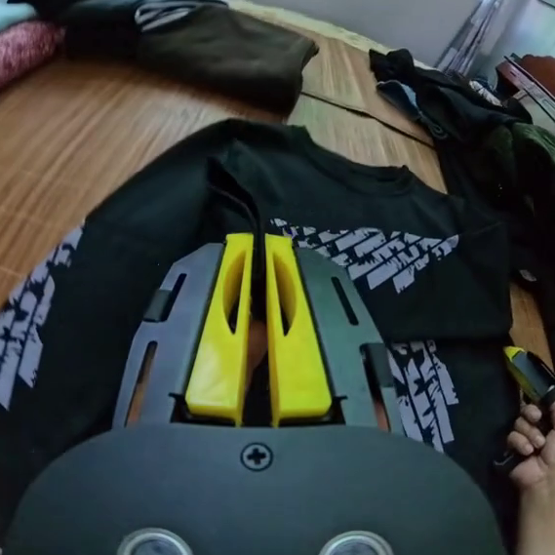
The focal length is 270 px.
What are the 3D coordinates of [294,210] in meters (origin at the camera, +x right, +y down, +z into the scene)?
(0.018, -0.069, 0.281)

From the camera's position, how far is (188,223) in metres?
0.230

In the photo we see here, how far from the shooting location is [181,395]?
65 millimetres

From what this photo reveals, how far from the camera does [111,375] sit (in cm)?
16.0

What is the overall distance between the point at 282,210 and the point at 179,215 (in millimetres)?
103

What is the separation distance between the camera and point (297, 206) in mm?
286

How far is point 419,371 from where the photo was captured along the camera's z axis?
23.6 cm

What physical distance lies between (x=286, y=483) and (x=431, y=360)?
0.252 m

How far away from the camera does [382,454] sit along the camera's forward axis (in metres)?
0.051

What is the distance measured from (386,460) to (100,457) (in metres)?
0.060

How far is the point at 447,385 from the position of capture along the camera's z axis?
0.239m

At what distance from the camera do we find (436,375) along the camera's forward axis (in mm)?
240

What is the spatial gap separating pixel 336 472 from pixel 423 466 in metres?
0.020

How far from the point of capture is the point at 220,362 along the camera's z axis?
0.240ft

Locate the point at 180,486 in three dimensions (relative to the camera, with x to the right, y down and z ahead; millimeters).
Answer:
(-18, 41, 44)

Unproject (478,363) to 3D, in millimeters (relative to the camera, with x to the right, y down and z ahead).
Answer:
(228, 103, 263)

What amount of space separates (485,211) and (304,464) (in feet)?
1.752

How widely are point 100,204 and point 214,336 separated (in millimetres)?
211
